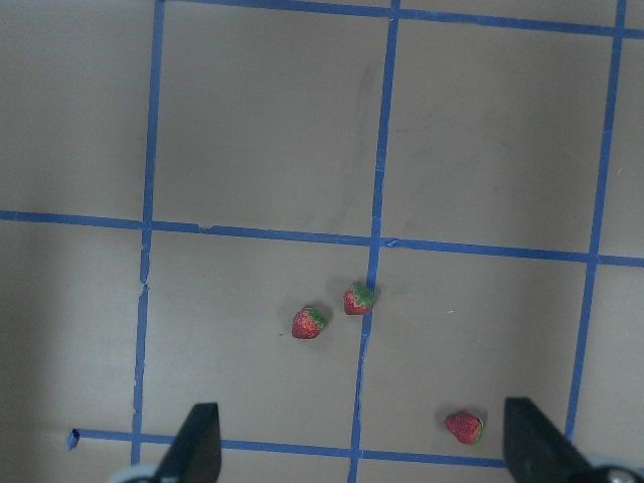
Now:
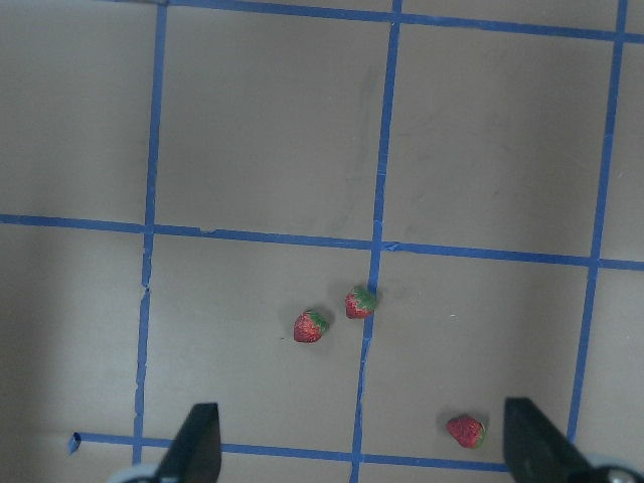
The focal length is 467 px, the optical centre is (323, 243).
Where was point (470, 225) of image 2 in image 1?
[468, 222]
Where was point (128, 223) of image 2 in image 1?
[126, 220]
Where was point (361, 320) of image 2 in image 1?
[360, 316]
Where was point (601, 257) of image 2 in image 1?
[599, 253]
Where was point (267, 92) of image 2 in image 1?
[265, 87]
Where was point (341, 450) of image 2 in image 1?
[340, 446]
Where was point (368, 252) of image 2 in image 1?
[367, 248]
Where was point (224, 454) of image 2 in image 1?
[224, 451]
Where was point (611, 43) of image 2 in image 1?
[610, 39]
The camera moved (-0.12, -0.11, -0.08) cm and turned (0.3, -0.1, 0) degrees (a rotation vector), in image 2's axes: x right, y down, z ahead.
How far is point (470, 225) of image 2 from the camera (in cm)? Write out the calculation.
Match in image 1: (468, 222)
Lens distortion: small
Without the rotation = (468, 222) rotated by (-0.3, 0.1, 0) degrees = (469, 224)
Disparity in x = 469 − 470 = -1 px, too small to triangulate
Depth ≈ 50.4 cm
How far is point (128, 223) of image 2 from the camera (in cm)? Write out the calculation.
Match in image 1: (126, 220)
Lens distortion: small
Without the rotation = (126, 220) rotated by (-0.3, 0.1, 0) degrees = (127, 222)
Disparity in x = 127 − 128 = -1 px, too small to triangulate
Depth ≈ 50.2 cm
